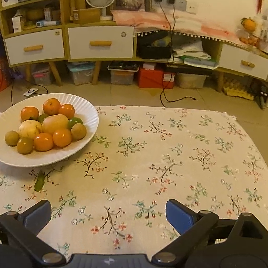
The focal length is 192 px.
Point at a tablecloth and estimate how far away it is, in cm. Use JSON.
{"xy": [187, 162], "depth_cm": 31.5}
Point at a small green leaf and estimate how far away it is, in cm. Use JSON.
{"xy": [39, 182], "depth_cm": 29.5}
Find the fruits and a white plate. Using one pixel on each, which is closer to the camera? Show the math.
Fruits: pixel (46, 129), depth ≈ 32.5 cm
White plate: pixel (7, 155), depth ≈ 29.0 cm
Depths: 29.0 < 32.5
Closer: white plate
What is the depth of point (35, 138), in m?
0.32
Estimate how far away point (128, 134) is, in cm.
36.4
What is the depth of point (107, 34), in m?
0.89
